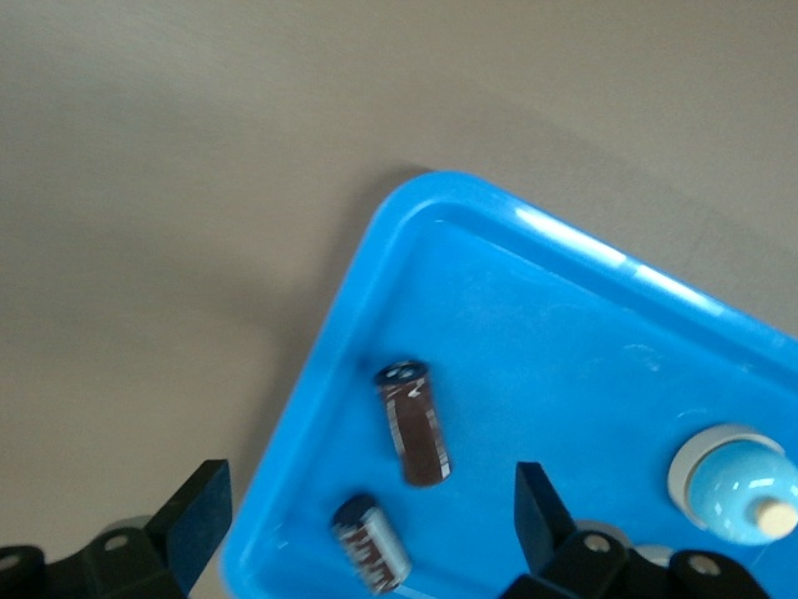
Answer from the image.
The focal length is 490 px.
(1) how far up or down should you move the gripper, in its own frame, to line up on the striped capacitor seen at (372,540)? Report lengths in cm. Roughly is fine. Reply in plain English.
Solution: The gripper's vertical error to the striped capacitor seen at (372,540), expressed in its own frame, is 7 centimeters down.
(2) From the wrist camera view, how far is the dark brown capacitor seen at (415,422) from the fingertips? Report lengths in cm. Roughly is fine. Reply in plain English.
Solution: Measured from the fingertips, the dark brown capacitor seen at (415,422) is 8 centimeters away.
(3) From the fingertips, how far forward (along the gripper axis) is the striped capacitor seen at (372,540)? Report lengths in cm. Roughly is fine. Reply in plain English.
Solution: Moving straight along its axis, the tool tip reaches the level of the striped capacitor seen at (372,540) after 9 centimeters.
